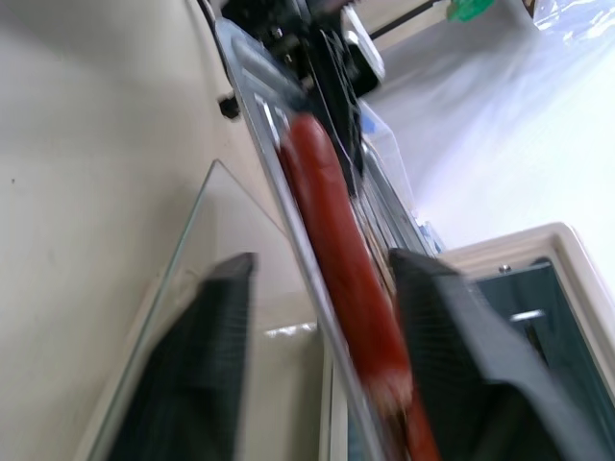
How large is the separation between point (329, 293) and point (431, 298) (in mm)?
23

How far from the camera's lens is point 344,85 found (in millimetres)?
170

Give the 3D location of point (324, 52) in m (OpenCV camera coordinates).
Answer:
(0.010, -0.080, 0.171)

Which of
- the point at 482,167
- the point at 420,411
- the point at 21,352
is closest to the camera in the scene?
the point at 420,411

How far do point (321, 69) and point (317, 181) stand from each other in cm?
9.0

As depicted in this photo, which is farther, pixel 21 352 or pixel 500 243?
pixel 500 243

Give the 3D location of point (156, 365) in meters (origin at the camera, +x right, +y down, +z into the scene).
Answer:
(-0.025, 0.023, 0.065)

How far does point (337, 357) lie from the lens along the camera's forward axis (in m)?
0.078

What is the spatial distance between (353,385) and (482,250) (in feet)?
0.745

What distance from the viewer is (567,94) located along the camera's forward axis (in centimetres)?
86.0

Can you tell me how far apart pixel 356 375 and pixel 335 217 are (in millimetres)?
39

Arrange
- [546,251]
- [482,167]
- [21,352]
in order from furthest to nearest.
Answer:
[482,167]
[546,251]
[21,352]

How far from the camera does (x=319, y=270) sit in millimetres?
89

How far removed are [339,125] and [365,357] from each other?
0.102 metres

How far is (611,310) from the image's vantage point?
201mm

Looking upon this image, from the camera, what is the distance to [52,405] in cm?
12.7

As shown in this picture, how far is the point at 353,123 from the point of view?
0.158m

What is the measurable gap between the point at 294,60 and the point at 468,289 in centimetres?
13.7

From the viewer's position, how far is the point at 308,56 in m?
0.170

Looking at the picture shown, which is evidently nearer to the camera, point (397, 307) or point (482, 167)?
point (397, 307)

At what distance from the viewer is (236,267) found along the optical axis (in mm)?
98

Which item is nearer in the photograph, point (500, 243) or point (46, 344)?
point (46, 344)

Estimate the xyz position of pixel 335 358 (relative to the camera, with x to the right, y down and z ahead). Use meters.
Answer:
(0.007, 0.026, 0.078)
